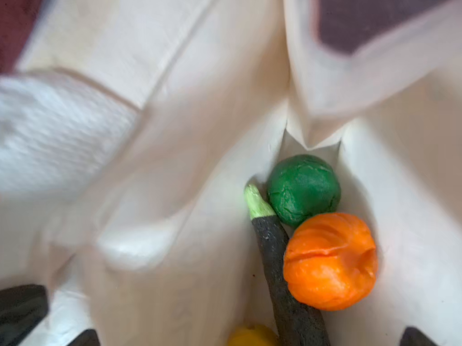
With the gripper fingers opening to 5 cm, is the orange pumpkin too wide to fit between them? Return JSON.

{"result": true}

To be centred horizontally in the shot, must the orange pumpkin move to the right or to the left? Return JSON.

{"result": "left"}

Would moving the round green vegetable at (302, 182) left or right bring it to the horizontal centre of the image? Return JSON.

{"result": "left"}

